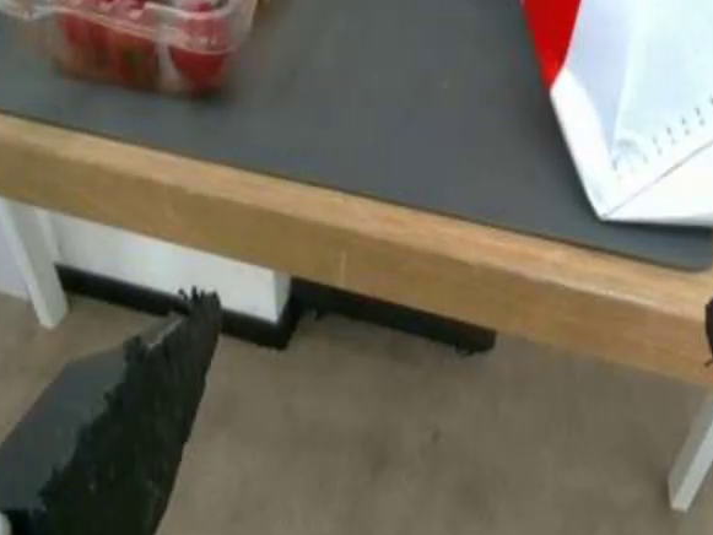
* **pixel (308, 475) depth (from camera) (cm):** 109.7
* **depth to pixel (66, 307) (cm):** 137.5
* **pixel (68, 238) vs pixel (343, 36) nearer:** pixel (343, 36)
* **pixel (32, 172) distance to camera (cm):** 25.6
